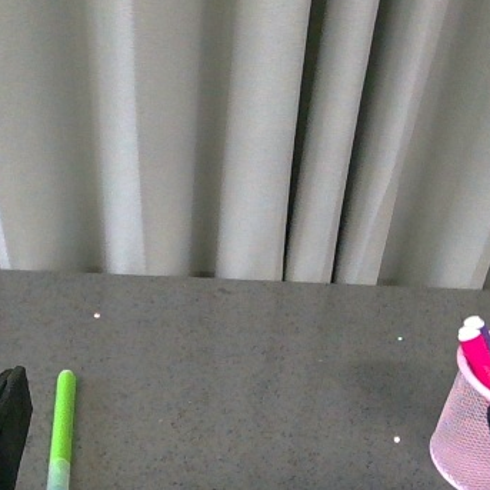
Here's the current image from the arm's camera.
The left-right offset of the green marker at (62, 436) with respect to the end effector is 11.6 cm left.
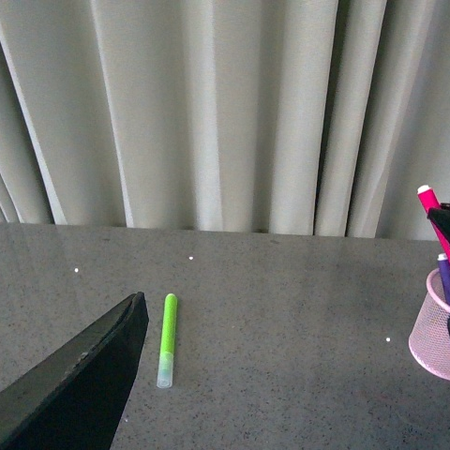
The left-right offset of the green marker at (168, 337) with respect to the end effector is 11.6 cm left.
